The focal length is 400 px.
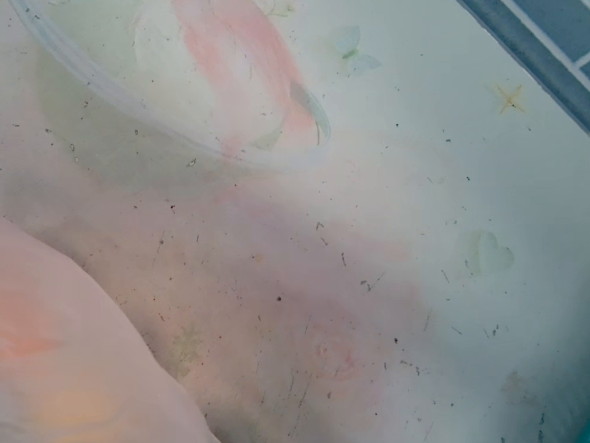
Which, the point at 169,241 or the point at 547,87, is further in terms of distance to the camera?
the point at 547,87

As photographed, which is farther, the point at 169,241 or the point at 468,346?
the point at 468,346

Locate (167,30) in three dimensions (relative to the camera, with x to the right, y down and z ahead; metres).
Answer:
(-0.104, -0.141, 0.323)

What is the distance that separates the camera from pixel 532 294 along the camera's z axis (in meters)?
0.362

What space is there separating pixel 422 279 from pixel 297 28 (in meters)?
0.218

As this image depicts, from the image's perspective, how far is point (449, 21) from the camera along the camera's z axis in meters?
0.411

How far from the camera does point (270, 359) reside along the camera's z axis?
28.1 cm

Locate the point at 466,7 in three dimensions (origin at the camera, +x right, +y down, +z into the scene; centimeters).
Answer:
(14.9, -17.8, 42.4)

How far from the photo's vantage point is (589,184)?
0.411 metres

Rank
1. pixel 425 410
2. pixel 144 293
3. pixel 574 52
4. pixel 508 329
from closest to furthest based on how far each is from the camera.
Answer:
pixel 144 293 < pixel 425 410 < pixel 508 329 < pixel 574 52

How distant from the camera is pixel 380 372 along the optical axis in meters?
0.304

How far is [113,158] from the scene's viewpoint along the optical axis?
283 millimetres

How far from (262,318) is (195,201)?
0.312 feet

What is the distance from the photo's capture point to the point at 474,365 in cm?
32.9

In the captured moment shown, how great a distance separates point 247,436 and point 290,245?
0.133m

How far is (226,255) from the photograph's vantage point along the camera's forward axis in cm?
29.1

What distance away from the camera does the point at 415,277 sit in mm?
334

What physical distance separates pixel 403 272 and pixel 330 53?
18.1 centimetres

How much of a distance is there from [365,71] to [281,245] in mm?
163

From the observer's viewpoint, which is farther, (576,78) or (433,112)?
(576,78)

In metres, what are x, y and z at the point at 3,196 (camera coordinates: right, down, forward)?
(-0.205, -0.017, 0.252)

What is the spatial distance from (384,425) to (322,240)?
0.135 metres

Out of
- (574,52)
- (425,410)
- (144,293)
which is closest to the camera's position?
(144,293)
